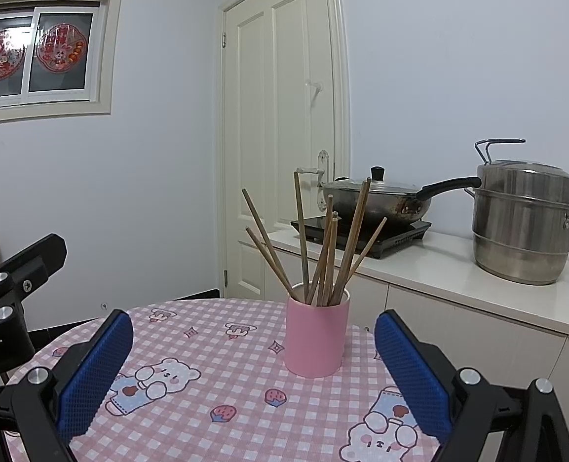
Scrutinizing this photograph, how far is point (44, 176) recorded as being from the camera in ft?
3.928

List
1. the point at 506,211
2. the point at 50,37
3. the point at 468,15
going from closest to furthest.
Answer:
the point at 506,211 → the point at 468,15 → the point at 50,37

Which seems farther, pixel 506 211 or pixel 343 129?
pixel 343 129

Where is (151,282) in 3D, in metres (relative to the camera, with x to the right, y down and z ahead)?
(-0.799, 0.314, 1.711)

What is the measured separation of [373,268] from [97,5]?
79.24 inches

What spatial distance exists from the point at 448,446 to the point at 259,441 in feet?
0.900

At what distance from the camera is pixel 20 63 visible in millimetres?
1004

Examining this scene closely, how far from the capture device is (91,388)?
0.069 m

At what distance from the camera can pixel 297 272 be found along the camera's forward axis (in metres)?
0.754

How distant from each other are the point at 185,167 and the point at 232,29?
92.7 centimetres

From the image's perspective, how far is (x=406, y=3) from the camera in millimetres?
826

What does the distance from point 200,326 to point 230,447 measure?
0.262 metres

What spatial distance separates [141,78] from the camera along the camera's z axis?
1.450m

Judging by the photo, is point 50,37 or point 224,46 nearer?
point 50,37

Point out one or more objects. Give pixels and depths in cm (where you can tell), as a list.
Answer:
- pink checked cloth [235, 439]: 25.8 cm
- induction hob [394, 239]: 67.0 cm
- pink cup [318, 332]: 35.0 cm
- white counter [476, 289]: 47.5 cm
- steel steamer pot [524, 226]
- closed white door [283, 126]: 140.2 cm

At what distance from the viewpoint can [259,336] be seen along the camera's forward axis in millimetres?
463

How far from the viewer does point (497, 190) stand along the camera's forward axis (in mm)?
523

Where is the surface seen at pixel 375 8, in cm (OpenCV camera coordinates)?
(38.3, -85.9, 92.3)
